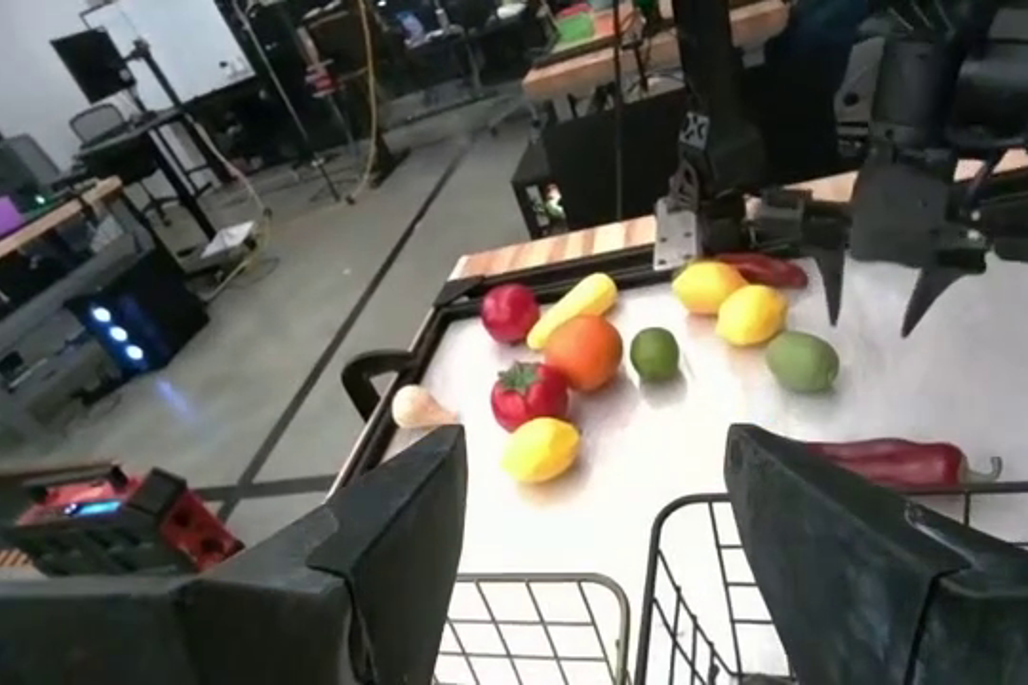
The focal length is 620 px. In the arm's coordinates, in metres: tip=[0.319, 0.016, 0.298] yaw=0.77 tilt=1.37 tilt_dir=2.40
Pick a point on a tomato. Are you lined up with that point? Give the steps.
Tomato: pixel (530, 387)
Where the gripper would land if it went straight down: below the image
Offset right in the image ≈ -0.090 m
Offset up in the image ≈ 0.368 m
Image right, in the arm's axes = (cos(yaw), sin(yaw)) = (cos(0.77), sin(0.77)) = (0.718, 0.696)
Image up, in the arm's axes = (-sin(yaw), cos(yaw)) = (-0.696, 0.718)
Move = offset right * image right + offset up * image up = -0.090 * (0.718, 0.696) + 0.368 * (-0.696, 0.718) = (-0.321, 0.202) m
New position = tip + move = (0.319, 0.016) + (-0.321, 0.202) = (-0.002, 0.218) m
Length of the move = sqrt((-0.321)^2 + 0.202^2) = 0.379 m
Lined up (within 0.02 m)? 0.379 >= 0.02, so no
